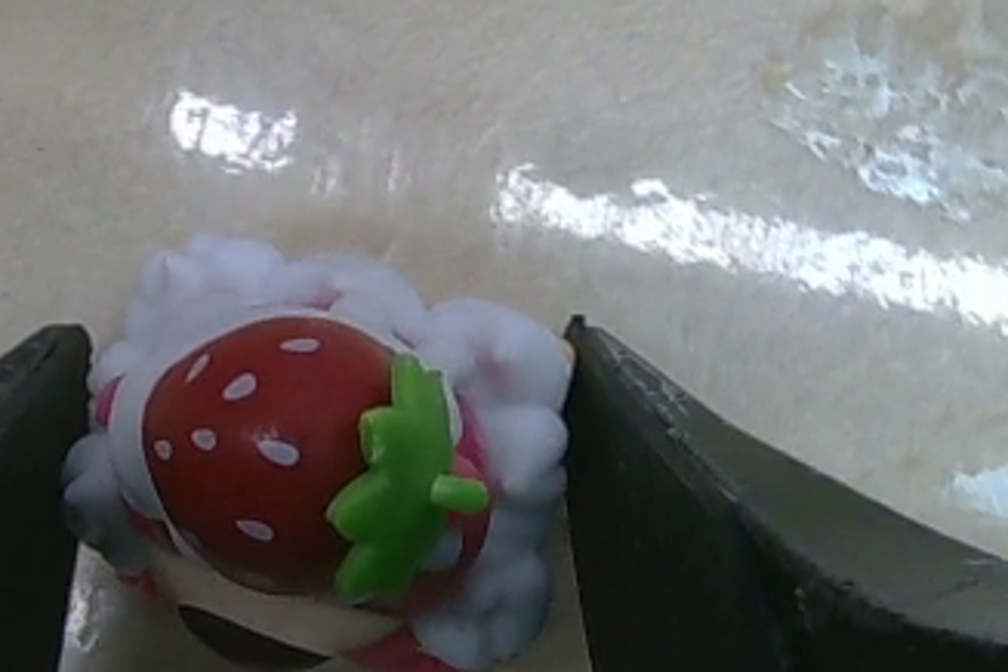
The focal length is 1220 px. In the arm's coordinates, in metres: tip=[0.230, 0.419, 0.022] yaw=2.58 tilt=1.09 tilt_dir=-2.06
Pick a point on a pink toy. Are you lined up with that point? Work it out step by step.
Pink toy: at (322, 460)
Going straight down, the gripper lands at: (324, 355)
Offset right in the image ≈ 0.006 m
Offset up in the image ≈ -0.013 m
Image right, in the arm's axes = (cos(yaw), sin(yaw)) = (cos(2.58), sin(2.58)) = (-0.846, 0.533)
Image up, in the arm's axes = (-sin(yaw), cos(yaw)) = (-0.533, -0.846)
Move = offset right × image right + offset up × image up = 0.006 × (-0.846, 0.533) + (-0.013) × (-0.533, -0.846) = (0.002, 0.014) m
Goal = tip + move = (0.230, 0.419) + (0.002, 0.014) = (0.232, 0.433) m
Distance to move = √(0.002² + 0.014²) = 0.014 m
Lined up (within 0.02 m)? 0.014 < 0.02, so yes
